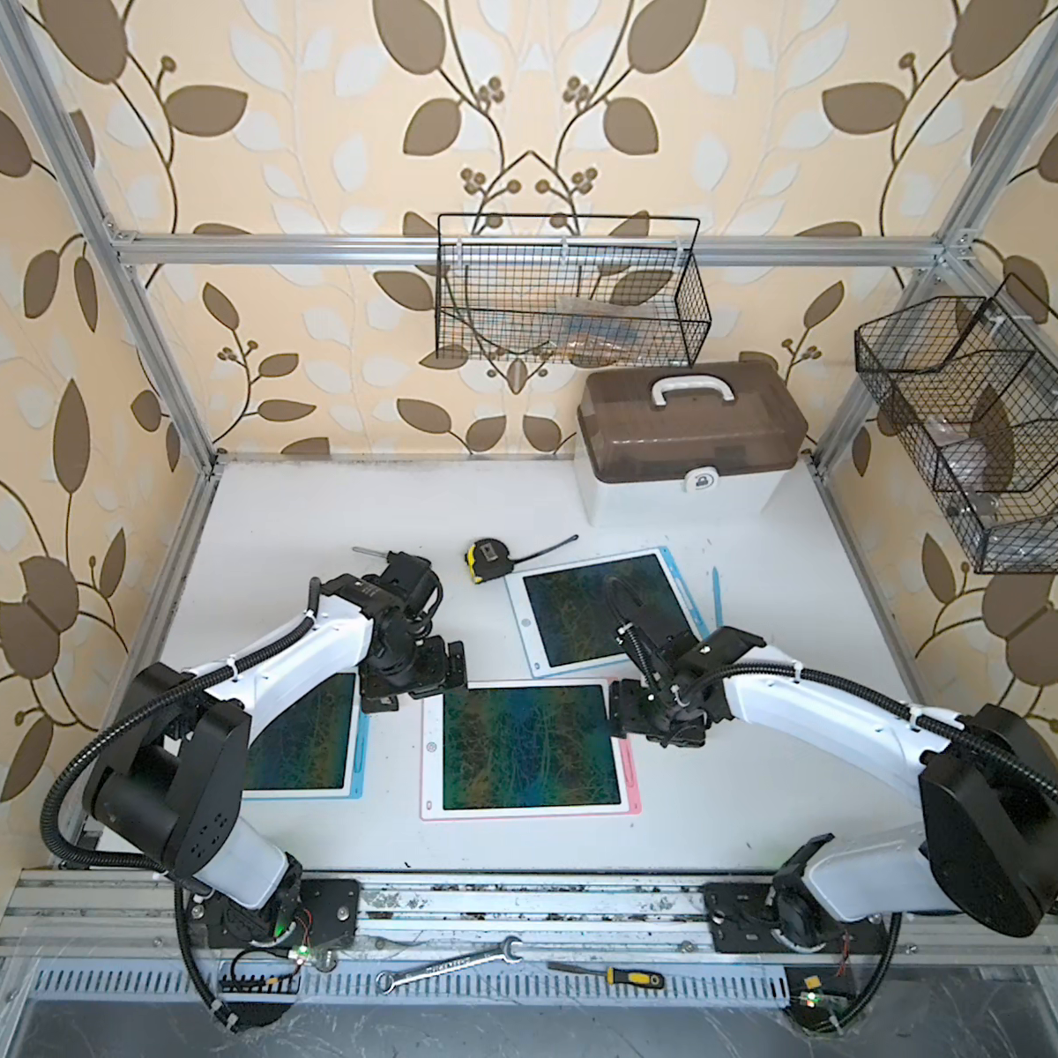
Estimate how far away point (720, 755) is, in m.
0.876
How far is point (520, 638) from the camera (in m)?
0.993
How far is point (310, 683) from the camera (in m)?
0.567
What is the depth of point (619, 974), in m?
0.714
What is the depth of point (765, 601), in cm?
103.3
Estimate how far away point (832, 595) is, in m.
1.044
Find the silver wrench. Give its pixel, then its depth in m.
(386, 981), 0.722 m
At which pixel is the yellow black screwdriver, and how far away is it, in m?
(629, 977), 0.713 m
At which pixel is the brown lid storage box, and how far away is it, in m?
(658, 453), 1.088 m
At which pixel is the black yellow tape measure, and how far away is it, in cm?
(486, 560), 104.7 cm
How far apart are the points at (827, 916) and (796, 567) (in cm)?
57.0
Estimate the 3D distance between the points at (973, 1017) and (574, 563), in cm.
70.9
